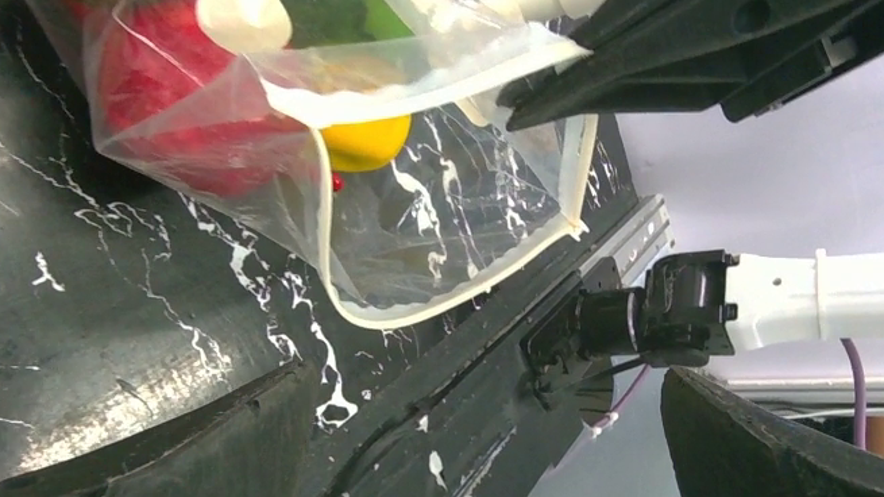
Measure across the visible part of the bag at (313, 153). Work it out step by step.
Actual size ≈ 18.3 cm
Endpoints: (104, 153), (591, 153)
Size in the image = 591 − 104 = 487 px
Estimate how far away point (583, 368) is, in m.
0.54
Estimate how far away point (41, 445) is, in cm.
21.7
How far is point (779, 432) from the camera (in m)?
0.10
